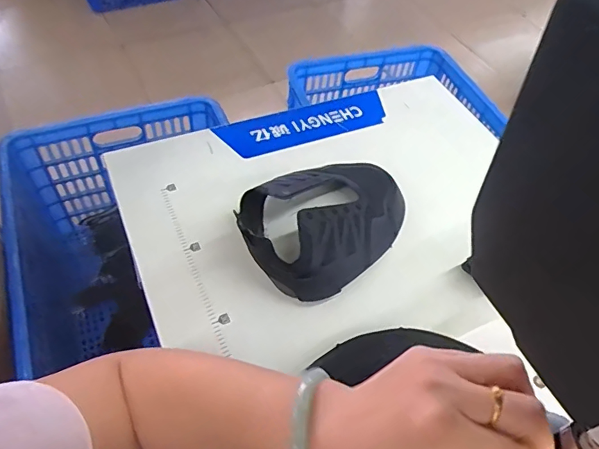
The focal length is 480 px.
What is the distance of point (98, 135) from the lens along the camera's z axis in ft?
3.084

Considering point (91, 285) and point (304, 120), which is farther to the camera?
point (91, 285)

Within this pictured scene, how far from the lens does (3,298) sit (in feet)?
2.477

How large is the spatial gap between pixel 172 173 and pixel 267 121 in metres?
0.165

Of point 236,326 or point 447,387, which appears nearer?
point 447,387

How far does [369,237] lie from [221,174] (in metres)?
0.218

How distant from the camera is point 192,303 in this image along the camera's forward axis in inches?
19.97

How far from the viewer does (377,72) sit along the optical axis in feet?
3.880

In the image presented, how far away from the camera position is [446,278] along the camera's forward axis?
1.825 ft

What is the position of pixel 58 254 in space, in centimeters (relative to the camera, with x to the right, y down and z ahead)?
(-48.4, 6.1, 96.0)

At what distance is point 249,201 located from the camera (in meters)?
0.537

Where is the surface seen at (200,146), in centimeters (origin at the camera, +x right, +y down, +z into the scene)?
(-13.7, -10.7, 65.8)

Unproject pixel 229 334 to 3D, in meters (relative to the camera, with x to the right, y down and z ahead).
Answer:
(-0.073, 0.115, 0.497)

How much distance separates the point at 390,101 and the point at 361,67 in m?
0.468

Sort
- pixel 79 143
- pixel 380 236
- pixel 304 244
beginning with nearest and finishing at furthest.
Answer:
pixel 304 244
pixel 380 236
pixel 79 143

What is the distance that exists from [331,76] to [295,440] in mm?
1015

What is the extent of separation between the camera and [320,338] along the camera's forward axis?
0.494 meters

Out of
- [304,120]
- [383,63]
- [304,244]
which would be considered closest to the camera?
[304,244]

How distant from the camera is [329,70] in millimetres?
1140

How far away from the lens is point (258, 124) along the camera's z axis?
0.689 metres

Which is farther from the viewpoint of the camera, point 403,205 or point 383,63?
point 383,63

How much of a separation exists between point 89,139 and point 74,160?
0.060 metres

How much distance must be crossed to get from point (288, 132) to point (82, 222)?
624 millimetres
